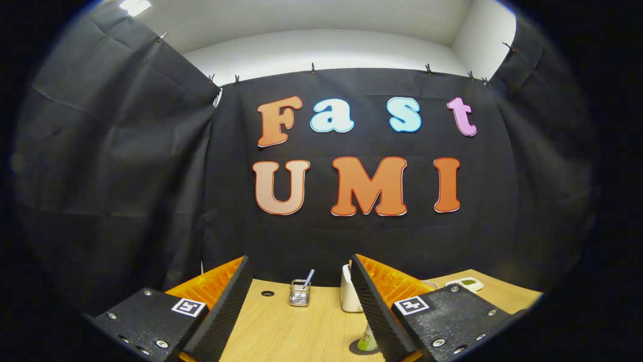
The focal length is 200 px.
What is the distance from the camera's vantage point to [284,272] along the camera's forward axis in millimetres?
843

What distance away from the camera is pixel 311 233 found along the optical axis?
858 mm

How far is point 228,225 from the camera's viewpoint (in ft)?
2.965

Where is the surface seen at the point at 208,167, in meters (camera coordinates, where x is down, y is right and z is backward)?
(-0.082, -0.611, -0.962)

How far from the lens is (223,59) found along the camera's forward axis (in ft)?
4.871

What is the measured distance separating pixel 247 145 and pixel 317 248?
69.2 centimetres

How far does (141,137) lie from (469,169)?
60.44 inches

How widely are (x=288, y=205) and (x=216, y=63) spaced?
6.042ft

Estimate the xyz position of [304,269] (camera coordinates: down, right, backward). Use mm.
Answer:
(464, -69, -832)

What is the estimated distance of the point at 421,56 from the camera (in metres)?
1.314

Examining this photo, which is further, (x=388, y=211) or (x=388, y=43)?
(x=388, y=43)

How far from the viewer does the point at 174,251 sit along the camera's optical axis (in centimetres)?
69.2

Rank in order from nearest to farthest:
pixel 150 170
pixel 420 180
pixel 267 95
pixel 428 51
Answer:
pixel 150 170, pixel 420 180, pixel 267 95, pixel 428 51

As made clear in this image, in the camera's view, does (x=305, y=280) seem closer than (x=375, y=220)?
Yes

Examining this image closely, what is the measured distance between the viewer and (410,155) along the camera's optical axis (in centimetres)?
86.3

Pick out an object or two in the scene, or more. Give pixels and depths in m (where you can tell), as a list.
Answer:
- white cup (348,298): 0.531 m
- dark round coaster (354,347)
- small clear glass (300,293)
- wooden table (284,331)

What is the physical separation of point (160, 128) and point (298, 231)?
0.863 m

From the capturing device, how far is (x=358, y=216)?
0.844m
